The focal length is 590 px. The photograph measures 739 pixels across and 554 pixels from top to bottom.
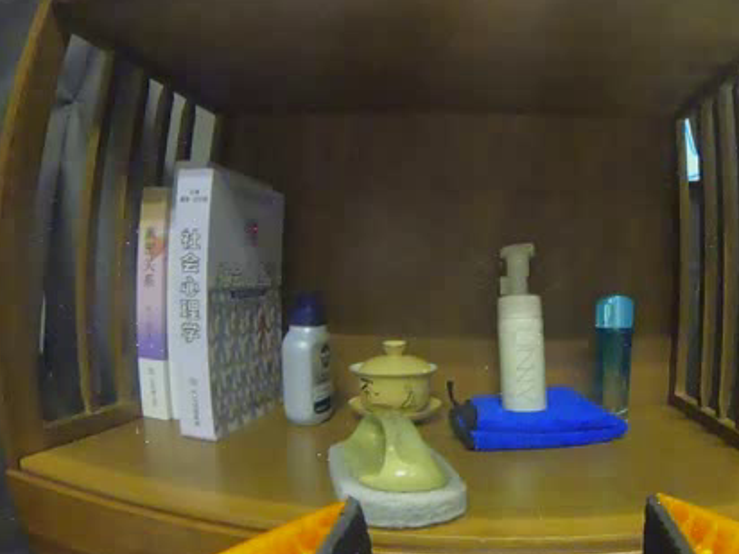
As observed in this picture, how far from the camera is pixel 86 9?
1.235 ft

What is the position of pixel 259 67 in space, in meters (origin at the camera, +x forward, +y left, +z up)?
(0.518, 0.113, 0.222)

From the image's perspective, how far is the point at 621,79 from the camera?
48.3 cm

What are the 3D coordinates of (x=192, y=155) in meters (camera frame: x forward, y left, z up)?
(0.657, 0.213, 0.158)

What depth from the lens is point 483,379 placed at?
629 millimetres

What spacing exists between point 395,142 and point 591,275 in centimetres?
28.1

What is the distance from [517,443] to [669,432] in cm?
14.4

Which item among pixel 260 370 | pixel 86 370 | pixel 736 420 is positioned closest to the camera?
pixel 736 420

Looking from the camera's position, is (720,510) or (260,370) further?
(260,370)

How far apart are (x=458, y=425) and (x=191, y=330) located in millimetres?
246

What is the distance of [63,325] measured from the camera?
1013 millimetres

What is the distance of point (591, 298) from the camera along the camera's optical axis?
2.005 ft

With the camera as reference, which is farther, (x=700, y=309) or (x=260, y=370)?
(x=260, y=370)

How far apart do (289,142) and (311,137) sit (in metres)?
0.028

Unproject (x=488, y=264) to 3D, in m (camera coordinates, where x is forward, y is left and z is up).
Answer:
(0.635, -0.130, 0.016)

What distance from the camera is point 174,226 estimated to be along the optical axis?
1.568 ft

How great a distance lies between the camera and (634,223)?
0.603 m

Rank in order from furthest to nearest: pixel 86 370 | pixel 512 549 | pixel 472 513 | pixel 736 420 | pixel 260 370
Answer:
pixel 260 370, pixel 86 370, pixel 736 420, pixel 472 513, pixel 512 549

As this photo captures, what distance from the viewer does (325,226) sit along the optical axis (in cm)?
67.2

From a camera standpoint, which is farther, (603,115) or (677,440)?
(603,115)

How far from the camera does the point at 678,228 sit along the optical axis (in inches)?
22.57

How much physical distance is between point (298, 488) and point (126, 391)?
22.6cm

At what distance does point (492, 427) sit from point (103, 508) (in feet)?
1.016
